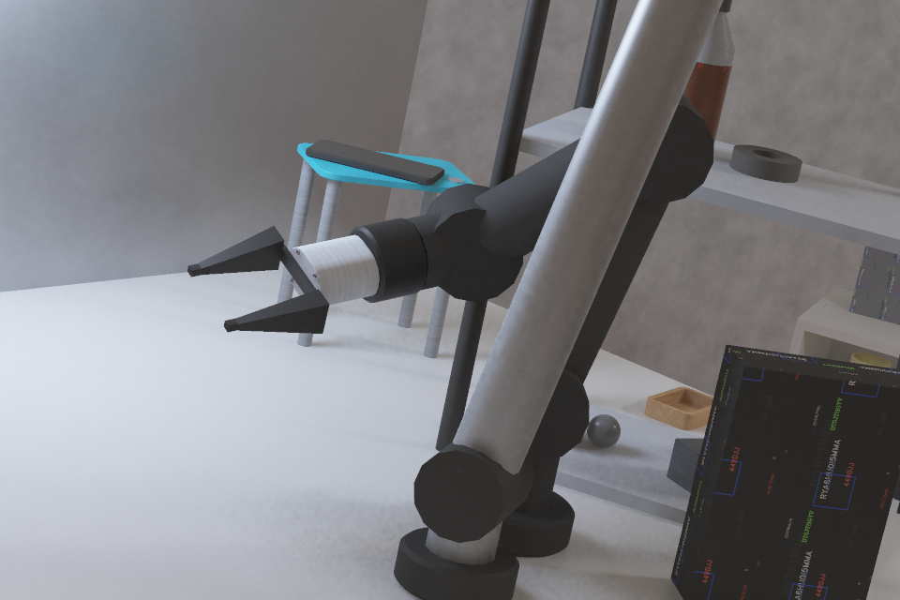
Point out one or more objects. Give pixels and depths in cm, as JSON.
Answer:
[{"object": "ball", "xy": [604, 430], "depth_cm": 251.0}]

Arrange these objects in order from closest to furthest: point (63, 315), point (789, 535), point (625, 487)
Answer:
point (789, 535) → point (625, 487) → point (63, 315)

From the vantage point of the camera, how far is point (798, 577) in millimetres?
2201

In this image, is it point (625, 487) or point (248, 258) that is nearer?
point (248, 258)

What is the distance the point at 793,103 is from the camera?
522.6 cm

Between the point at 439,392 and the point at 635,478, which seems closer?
the point at 635,478

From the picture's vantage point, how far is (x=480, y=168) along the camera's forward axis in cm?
498.1

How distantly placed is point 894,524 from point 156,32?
0.976 m

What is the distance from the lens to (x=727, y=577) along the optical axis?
2189 mm

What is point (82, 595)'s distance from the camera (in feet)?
6.427

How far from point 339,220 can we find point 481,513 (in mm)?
1076

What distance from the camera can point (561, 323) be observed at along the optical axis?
2.022m

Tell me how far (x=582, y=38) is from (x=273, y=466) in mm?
2771

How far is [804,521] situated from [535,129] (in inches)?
19.64

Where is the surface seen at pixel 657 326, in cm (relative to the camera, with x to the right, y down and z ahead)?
(45.0, 5.8, 527.7)

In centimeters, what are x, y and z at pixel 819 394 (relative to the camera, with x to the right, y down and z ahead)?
(32.6, 8.3, 214.9)

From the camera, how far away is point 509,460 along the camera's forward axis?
206.7 centimetres

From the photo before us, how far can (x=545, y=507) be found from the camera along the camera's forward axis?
7.395ft
